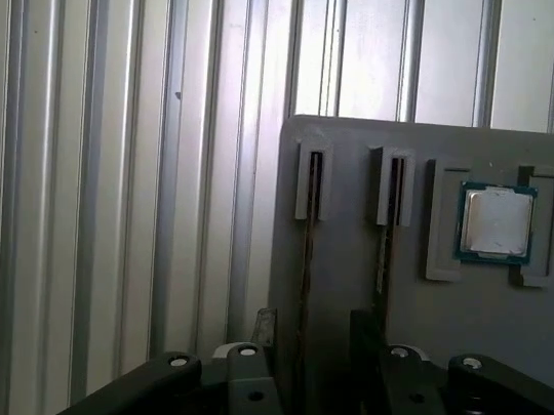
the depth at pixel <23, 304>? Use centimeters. Around 20.9 centimeters.
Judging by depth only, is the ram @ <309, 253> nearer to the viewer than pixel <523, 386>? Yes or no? no
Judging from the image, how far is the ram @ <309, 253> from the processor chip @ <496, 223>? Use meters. ~0.088 meters
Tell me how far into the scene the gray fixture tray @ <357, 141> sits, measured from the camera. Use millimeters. The depth is 195 millimeters.
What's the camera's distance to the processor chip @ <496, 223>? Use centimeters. Somewhere near 18.6 centimeters.
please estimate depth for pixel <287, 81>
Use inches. Depth: 7.9 inches.
